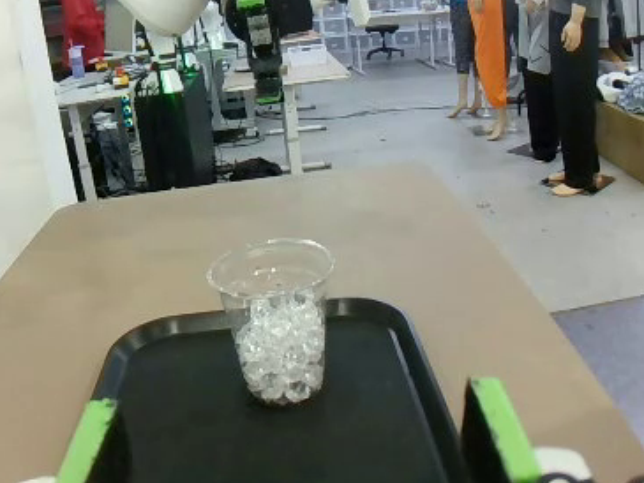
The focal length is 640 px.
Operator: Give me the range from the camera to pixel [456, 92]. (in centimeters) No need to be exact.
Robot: About 536 cm.
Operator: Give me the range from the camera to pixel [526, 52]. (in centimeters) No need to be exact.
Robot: About 356 cm.
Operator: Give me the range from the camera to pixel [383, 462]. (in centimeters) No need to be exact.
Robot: About 39 cm.
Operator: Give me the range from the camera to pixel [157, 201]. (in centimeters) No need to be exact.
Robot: About 93 cm.
